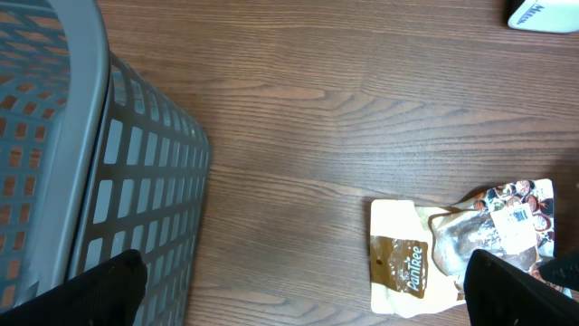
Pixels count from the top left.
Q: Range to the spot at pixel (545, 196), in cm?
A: About 32.3 centimetres.
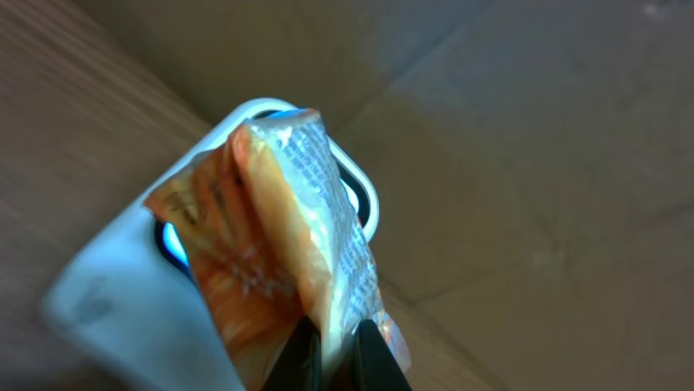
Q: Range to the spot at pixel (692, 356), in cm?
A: About 25.8 centimetres.
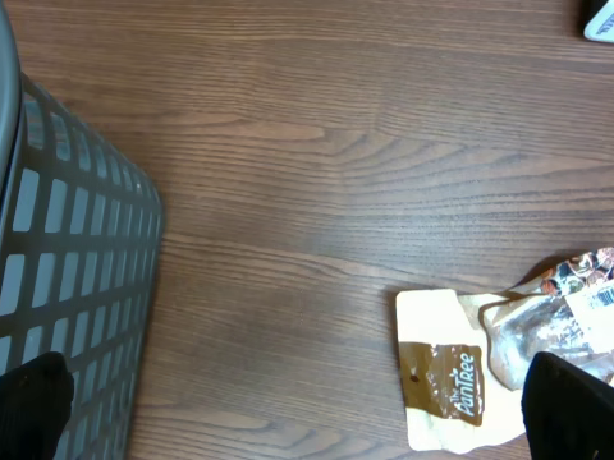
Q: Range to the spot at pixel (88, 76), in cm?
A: About 41.7 centimetres.
